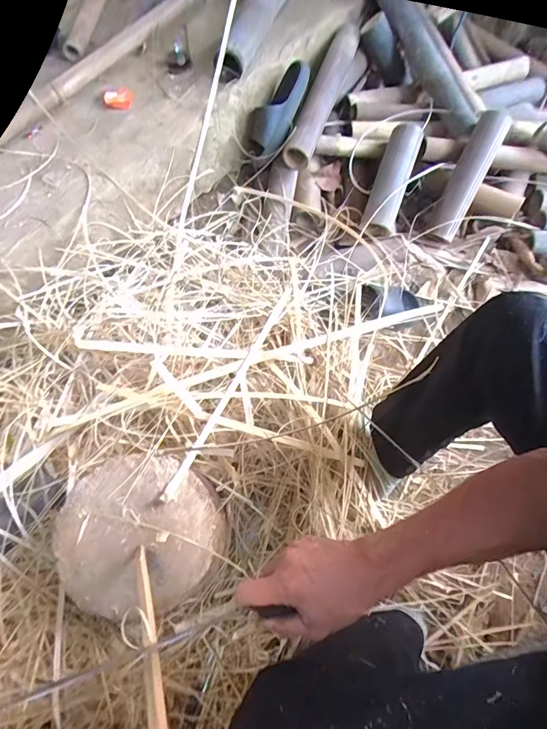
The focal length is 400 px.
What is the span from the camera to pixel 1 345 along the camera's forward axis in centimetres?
80.4

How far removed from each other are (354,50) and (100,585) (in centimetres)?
129.0

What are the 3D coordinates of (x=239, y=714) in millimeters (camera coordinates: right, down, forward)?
(-31, 316, 364)

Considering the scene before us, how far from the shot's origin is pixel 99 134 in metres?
0.919

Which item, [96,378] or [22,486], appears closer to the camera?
[22,486]

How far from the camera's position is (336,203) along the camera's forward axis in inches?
44.38

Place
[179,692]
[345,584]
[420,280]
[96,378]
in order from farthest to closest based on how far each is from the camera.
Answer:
[420,280], [96,378], [179,692], [345,584]

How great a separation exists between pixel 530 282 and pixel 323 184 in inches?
23.68

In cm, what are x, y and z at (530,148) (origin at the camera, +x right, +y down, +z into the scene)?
(72.3, -60.9, 113.5)

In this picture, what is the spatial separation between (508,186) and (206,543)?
1.224 m

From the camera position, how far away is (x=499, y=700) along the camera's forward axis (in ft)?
1.151

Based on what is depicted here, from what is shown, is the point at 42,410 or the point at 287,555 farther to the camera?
the point at 42,410

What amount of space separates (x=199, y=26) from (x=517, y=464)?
130.9 centimetres

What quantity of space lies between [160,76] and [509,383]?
41.33 inches

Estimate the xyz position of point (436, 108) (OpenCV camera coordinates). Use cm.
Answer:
(41.5, -65.3, 103.0)

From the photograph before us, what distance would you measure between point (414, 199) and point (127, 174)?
0.741 m

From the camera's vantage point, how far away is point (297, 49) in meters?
1.050

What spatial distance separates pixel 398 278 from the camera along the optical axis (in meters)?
1.037

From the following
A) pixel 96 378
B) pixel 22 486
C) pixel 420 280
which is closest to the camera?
pixel 22 486

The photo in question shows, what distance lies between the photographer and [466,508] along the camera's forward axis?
0.380 meters

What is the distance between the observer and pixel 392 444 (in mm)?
707

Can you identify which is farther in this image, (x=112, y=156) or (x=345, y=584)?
(x=112, y=156)

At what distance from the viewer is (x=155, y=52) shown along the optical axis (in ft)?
3.263
